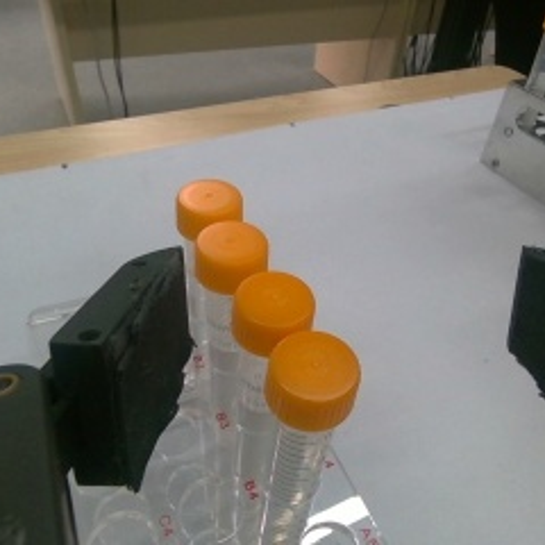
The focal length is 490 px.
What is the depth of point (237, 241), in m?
0.14
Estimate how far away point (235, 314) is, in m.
0.12
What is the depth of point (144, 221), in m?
0.33
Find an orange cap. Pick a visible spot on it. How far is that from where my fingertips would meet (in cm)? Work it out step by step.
Where the fingertips would meet: at (342, 281), depth ~ 11.2 cm
Orange cap: at (314, 366), depth ~ 10.9 cm
Forward = object depth - fingertip depth = 10.9 - 11.2 = -0.3 cm
Right of the fingertips ~ -0.6 cm
Down from the fingertips ~ 1.9 cm
Distance = sqrt(forward**2 + right**2 + down**2) = sqrt((-0.3)**2 + (-0.6)**2 + 1.9**2) = 2.0 cm
